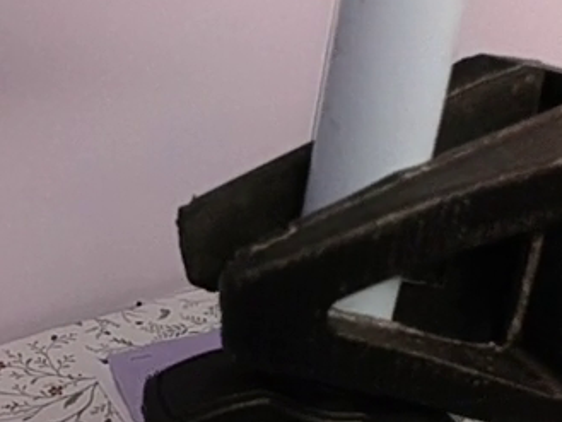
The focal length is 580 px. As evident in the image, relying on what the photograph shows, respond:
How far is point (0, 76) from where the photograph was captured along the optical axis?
19.63 inches

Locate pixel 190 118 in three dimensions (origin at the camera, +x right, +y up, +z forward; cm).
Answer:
(-10.8, 11.1, 68.7)

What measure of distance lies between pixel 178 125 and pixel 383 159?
0.618 metres

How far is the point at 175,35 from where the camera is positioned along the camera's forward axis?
0.631m

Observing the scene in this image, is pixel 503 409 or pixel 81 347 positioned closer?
pixel 503 409

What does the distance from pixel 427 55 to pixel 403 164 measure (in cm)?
1.6

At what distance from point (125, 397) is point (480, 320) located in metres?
0.485

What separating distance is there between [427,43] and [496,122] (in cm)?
4.3

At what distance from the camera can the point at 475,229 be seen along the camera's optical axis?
79mm

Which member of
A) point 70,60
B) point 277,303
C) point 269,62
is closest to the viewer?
point 277,303

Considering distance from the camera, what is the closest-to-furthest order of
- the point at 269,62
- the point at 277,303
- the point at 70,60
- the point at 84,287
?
the point at 277,303, the point at 70,60, the point at 84,287, the point at 269,62

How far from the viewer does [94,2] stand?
0.544 meters

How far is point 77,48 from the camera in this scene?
55.0cm

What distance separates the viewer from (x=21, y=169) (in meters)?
0.546

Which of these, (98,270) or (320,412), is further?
(98,270)

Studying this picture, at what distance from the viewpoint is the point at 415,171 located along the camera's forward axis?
83mm

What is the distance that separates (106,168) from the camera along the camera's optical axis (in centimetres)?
62.3

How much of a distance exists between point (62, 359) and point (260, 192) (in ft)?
1.778

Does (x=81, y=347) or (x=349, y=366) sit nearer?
(x=349, y=366)

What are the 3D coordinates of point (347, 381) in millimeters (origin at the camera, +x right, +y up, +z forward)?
(10, -26, 86)

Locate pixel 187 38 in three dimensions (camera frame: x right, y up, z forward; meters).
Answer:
(-0.108, 0.198, 0.644)

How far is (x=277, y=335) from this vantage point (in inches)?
3.19

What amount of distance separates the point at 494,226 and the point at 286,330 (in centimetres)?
3.3
